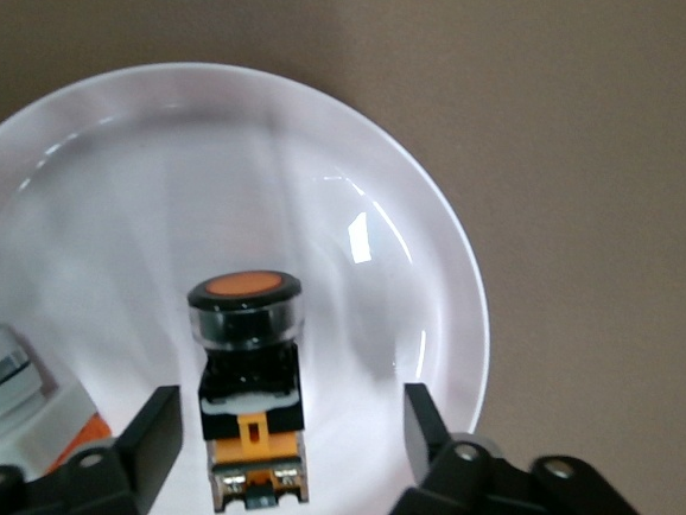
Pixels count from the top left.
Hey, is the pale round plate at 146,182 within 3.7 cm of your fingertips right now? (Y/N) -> N.
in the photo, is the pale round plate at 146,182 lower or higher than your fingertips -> Higher.
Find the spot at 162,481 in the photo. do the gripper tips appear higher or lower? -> Higher.
